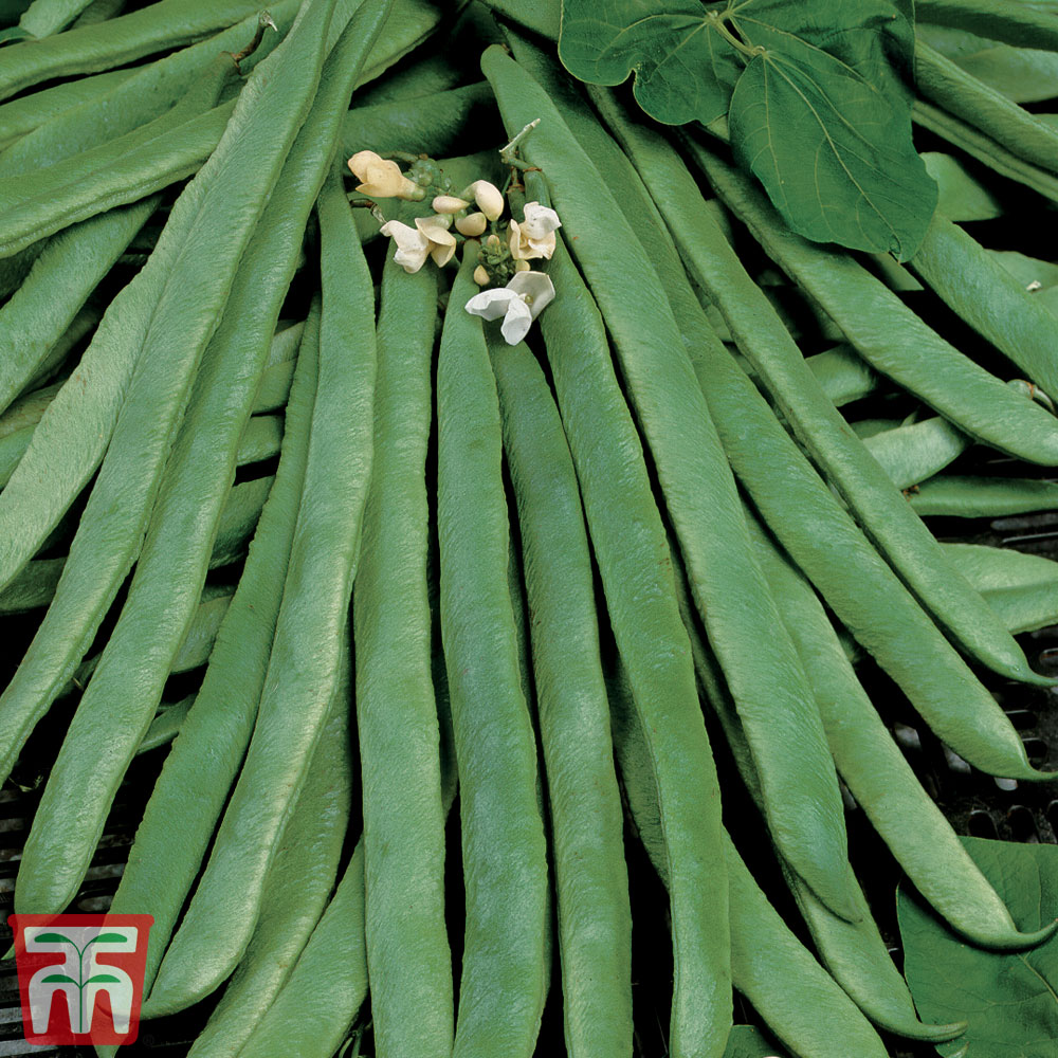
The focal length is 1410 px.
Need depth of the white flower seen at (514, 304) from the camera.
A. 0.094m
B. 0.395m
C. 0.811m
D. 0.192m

B

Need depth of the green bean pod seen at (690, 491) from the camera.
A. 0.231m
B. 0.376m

B

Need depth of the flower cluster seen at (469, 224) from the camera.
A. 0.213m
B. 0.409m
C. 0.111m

B

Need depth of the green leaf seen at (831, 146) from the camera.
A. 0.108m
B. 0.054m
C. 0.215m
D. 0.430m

D

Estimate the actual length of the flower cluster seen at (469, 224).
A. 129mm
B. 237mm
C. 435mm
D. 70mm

D

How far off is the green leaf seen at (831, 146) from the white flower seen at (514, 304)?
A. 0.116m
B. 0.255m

A

